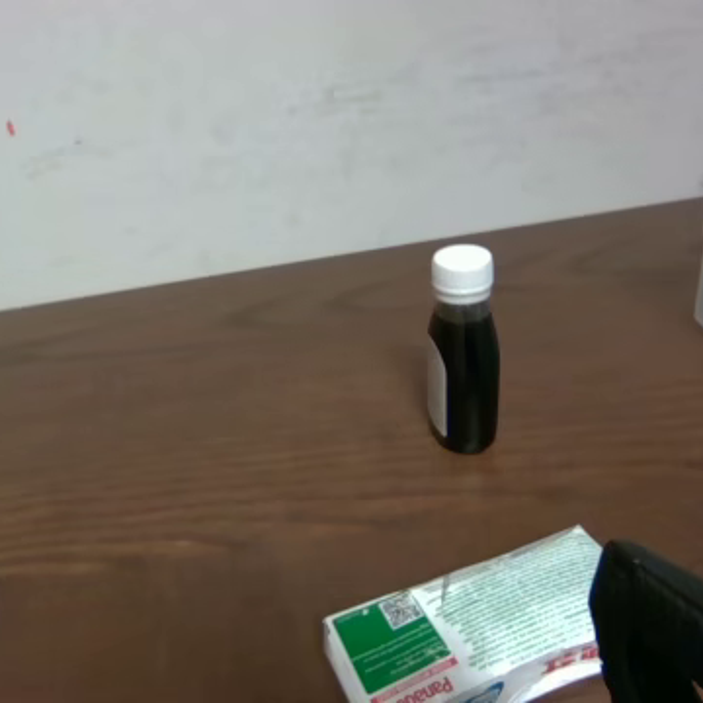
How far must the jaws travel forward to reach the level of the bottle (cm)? 22.3
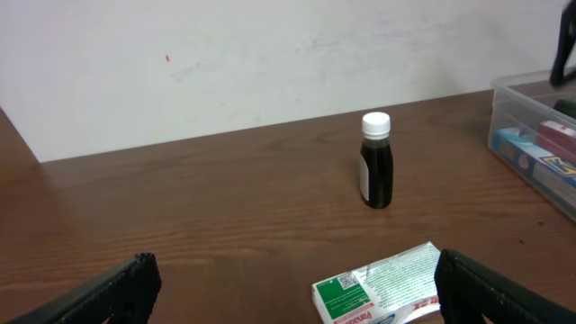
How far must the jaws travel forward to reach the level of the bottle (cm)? 22.4
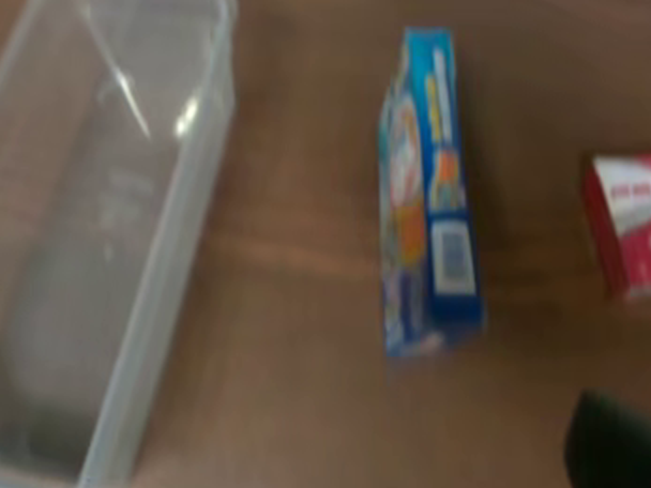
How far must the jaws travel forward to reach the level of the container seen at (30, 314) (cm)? 26.6
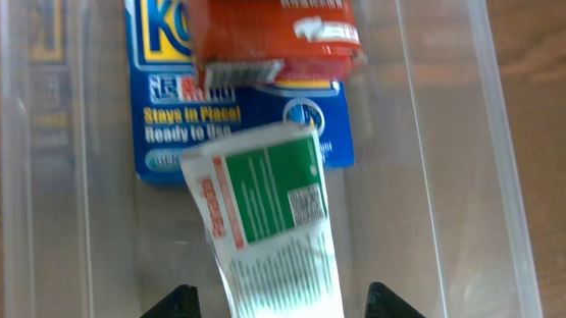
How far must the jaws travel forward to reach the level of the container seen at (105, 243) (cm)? 6.1
